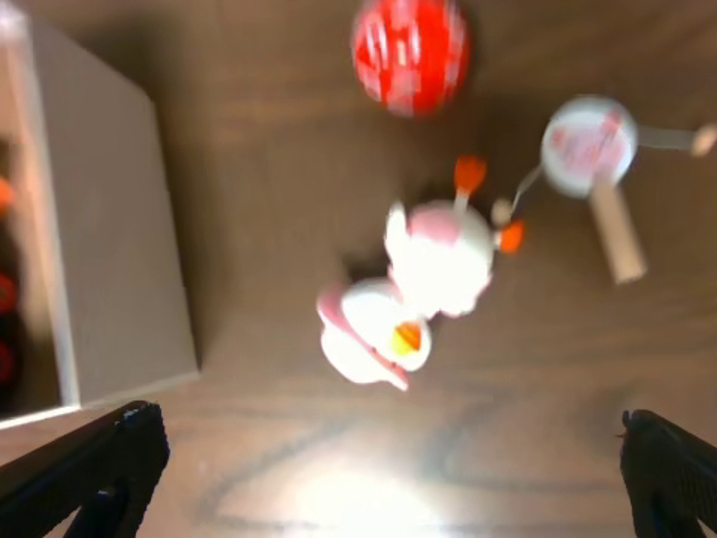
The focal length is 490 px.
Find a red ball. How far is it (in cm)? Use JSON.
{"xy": [411, 54], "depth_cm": 23.3}
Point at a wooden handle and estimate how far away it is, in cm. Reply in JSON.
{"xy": [617, 232], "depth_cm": 26.1}
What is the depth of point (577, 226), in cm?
27.5
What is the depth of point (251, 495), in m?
0.284
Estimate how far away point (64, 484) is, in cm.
6.8
